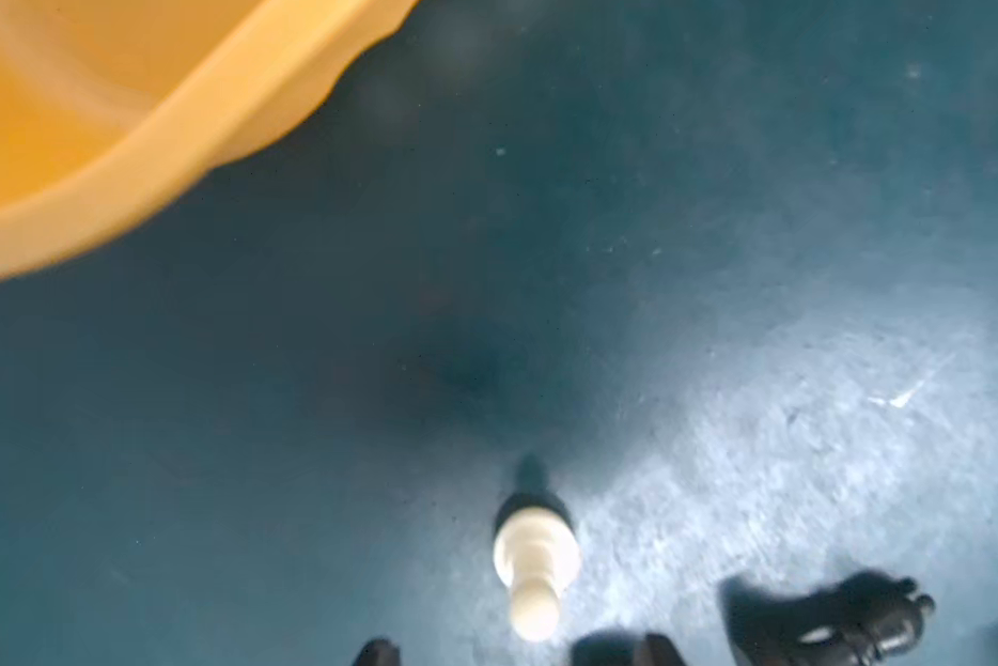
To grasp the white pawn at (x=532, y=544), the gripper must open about 1.5 centimeters.
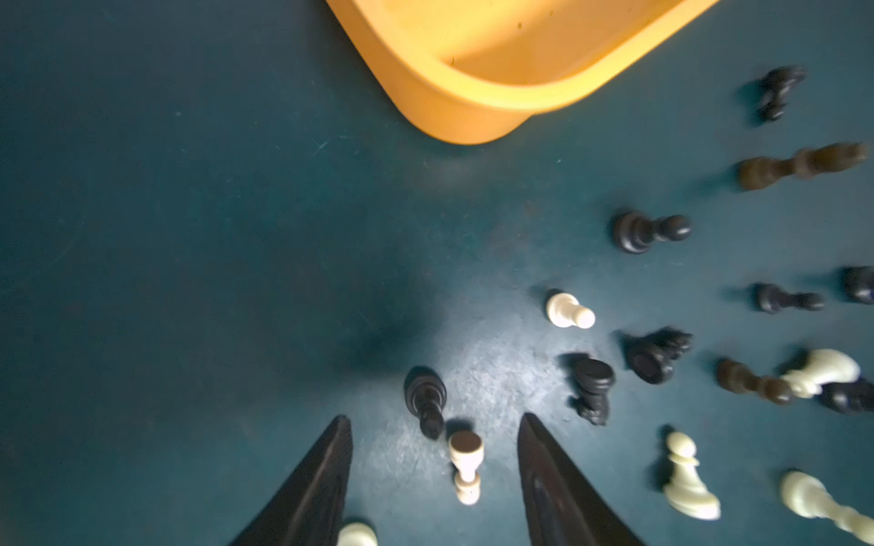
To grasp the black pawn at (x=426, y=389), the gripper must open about 1.7 centimeters.
